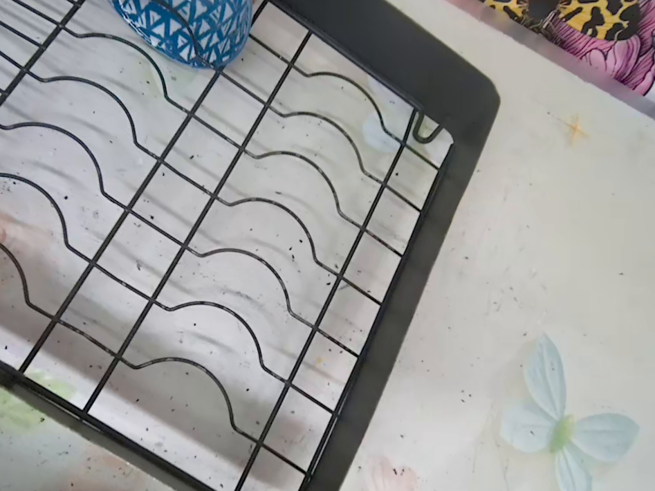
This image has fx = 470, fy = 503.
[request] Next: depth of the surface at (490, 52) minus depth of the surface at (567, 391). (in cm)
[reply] 7.8
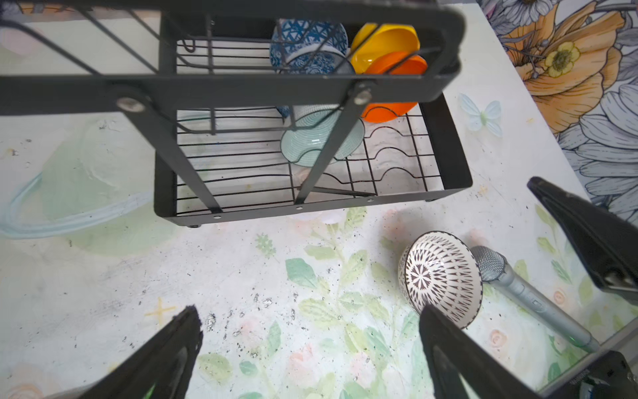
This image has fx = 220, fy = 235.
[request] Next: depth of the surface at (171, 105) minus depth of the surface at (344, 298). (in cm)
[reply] -22.1
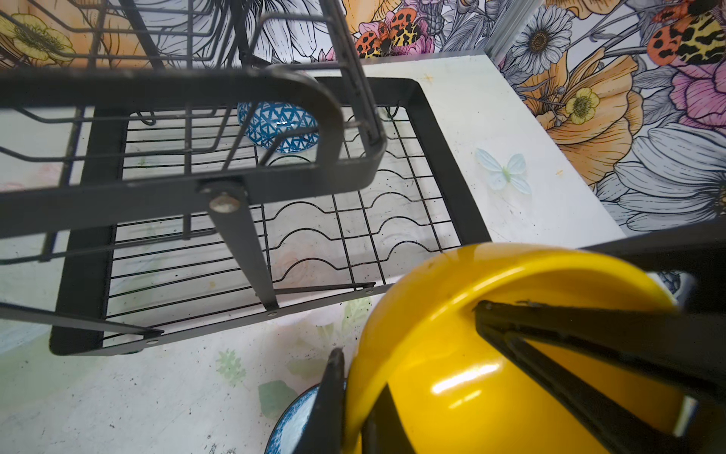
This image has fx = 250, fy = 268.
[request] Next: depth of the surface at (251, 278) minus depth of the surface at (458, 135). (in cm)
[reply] -32.8
